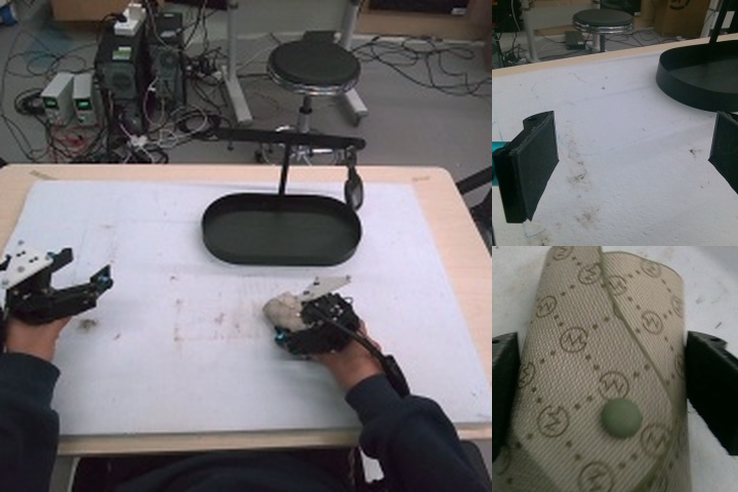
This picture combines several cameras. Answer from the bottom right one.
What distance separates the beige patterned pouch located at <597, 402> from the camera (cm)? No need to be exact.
7cm

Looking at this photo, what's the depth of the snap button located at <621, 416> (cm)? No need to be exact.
7cm

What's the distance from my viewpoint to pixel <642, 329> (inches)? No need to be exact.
3in

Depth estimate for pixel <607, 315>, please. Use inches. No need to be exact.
3in

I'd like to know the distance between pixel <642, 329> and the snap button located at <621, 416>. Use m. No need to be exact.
0.03m

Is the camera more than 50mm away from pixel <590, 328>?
yep

